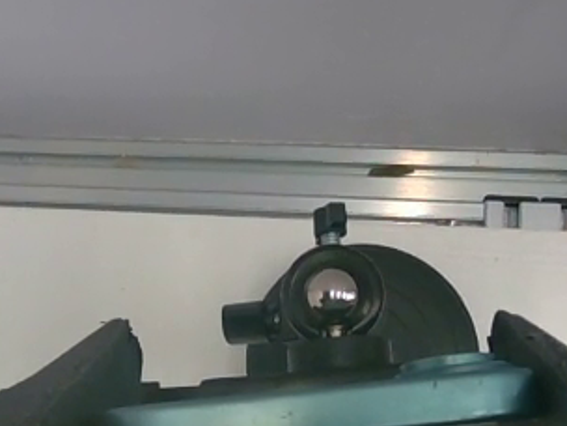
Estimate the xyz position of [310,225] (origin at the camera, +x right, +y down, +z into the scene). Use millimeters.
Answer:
(14, 7, 380)

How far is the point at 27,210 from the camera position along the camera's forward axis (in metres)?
0.409

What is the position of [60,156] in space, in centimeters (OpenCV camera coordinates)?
(-13.4, -3.4, 44.8)

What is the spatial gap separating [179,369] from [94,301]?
2.35 inches

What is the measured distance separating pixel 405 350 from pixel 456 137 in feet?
0.438

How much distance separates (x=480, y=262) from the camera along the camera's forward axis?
0.360 meters

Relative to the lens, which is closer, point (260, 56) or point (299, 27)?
point (299, 27)

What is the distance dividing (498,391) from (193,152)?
1.119 feet

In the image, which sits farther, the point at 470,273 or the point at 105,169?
the point at 105,169

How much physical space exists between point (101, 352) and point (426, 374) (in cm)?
5.5

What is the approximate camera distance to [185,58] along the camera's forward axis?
1.127 ft

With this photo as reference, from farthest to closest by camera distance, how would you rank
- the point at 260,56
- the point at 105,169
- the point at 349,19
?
the point at 105,169 > the point at 260,56 > the point at 349,19

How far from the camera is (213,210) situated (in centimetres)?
40.9

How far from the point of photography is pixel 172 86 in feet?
1.226

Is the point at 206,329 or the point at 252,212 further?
the point at 252,212

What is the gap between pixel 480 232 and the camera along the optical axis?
36.4 cm

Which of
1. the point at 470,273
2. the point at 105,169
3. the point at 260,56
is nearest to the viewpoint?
the point at 260,56

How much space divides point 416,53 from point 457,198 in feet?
0.364

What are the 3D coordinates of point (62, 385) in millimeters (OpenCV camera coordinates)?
(-33, 26, 109)

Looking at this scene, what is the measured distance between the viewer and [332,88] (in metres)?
0.360

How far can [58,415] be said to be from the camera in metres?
0.103

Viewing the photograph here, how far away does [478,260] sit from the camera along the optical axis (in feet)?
1.182

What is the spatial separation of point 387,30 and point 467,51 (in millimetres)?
38
